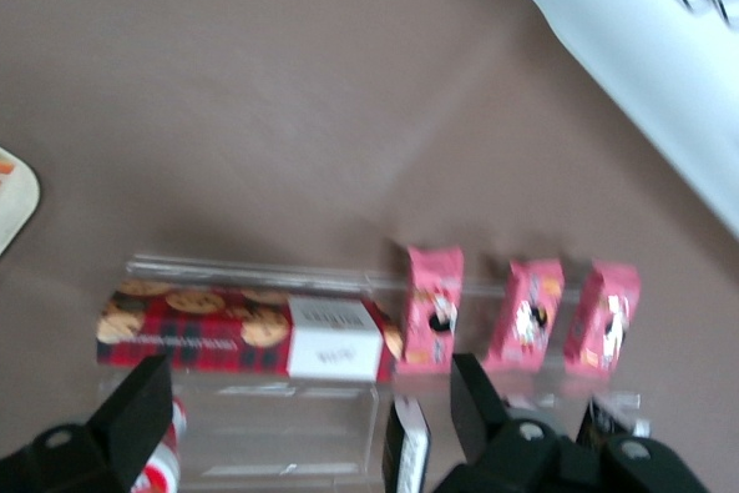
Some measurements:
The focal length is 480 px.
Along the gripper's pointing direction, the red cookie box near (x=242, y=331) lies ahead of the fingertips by 21 cm.
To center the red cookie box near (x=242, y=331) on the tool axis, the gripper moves 7 cm to the left and 8 cm down.
